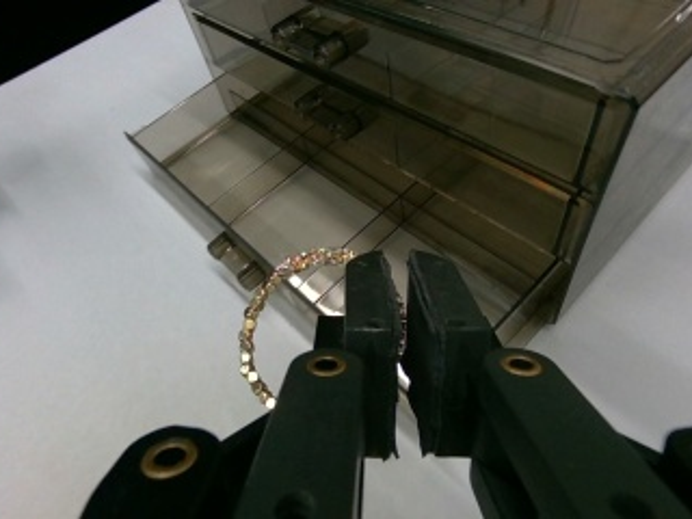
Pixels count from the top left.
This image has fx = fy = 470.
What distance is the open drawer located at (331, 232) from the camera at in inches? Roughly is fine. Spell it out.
nine inches
